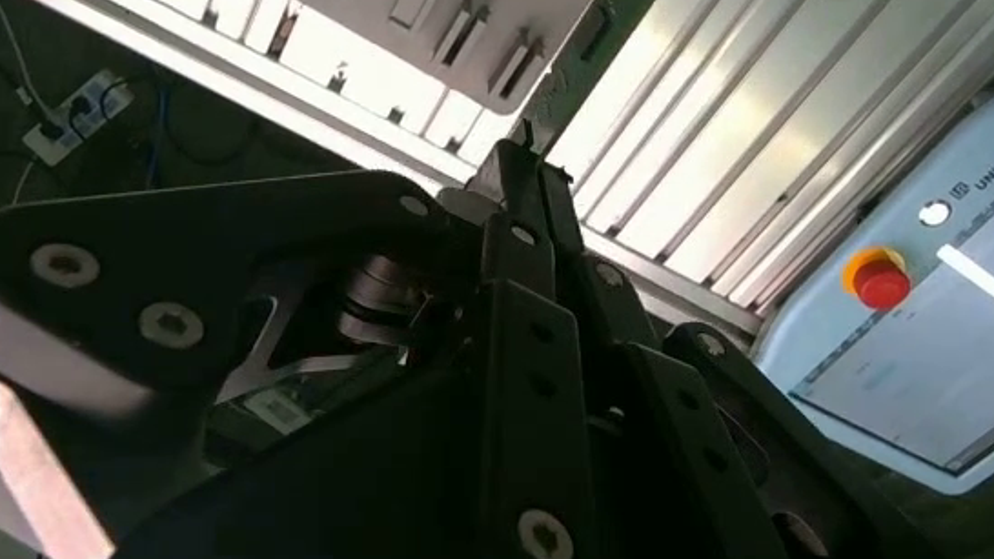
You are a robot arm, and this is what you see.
Query: If this photo were printed on thin paper and viewed through the back against a light, would the socket at pixel [51, 152] appear to the right or left of the red button at pixel [882, 284]?
Result: right
Query: Is the socket at pixel [51, 152]'s pixel column index in the image higher than the red button at pixel [882, 284]'s?
Result: no
Query: Is the sign of range_to(the socket at pixel [51, 152]) minus range_to(the red button at pixel [882, 284]) negative or positive?
Result: positive
Query: With pixel rows counted downward from the top edge, which has the smaller row number, the socket at pixel [51, 152] or the red button at pixel [882, 284]?
Result: the socket
